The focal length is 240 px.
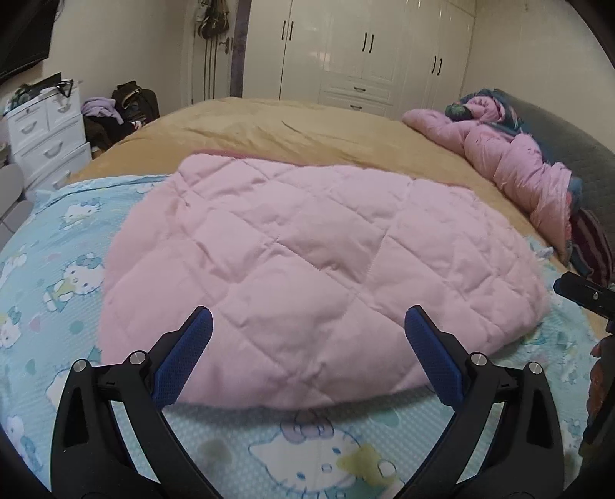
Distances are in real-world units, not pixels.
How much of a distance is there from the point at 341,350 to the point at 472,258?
0.191 meters

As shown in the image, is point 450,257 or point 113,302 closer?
point 113,302

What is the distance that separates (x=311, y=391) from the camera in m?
0.140

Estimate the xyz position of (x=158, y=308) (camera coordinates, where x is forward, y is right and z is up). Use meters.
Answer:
(0.143, -0.108, -0.046)

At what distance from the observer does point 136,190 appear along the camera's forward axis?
1.120ft

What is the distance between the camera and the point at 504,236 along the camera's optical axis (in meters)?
0.264

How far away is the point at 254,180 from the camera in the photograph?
0.831 feet

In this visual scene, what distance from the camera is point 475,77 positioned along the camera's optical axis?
1537 millimetres

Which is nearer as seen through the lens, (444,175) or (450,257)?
(450,257)

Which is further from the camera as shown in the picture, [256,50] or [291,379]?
[256,50]

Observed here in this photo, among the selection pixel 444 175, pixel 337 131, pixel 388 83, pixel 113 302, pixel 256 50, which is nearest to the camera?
pixel 113 302

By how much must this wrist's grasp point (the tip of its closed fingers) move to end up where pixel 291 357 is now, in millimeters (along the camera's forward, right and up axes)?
(11, -10, -39)

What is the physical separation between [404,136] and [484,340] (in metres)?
1.111

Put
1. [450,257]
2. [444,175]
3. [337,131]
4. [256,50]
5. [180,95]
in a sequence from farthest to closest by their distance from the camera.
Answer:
[180,95] > [256,50] > [337,131] > [444,175] > [450,257]

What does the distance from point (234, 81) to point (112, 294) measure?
2607 millimetres

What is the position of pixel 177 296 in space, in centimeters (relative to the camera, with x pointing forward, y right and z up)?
(15.2, -9.5, -3.8)

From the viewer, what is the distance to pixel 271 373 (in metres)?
0.135

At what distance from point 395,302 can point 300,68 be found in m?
2.420

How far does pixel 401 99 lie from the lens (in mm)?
2005

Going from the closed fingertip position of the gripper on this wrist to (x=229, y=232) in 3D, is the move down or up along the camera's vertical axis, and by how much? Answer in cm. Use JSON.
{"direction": "up", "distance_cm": 4.5}

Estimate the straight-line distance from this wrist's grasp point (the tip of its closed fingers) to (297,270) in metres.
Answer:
0.055

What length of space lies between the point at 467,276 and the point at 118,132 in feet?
5.647

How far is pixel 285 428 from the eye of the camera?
14.7 centimetres

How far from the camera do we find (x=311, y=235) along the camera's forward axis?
0.658ft

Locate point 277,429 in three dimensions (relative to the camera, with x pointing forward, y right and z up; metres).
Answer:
(0.146, -0.023, -0.149)

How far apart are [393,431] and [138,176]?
56.7 centimetres

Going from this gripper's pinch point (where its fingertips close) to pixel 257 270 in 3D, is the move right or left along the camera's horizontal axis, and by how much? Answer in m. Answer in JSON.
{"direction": "left", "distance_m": 0.038}
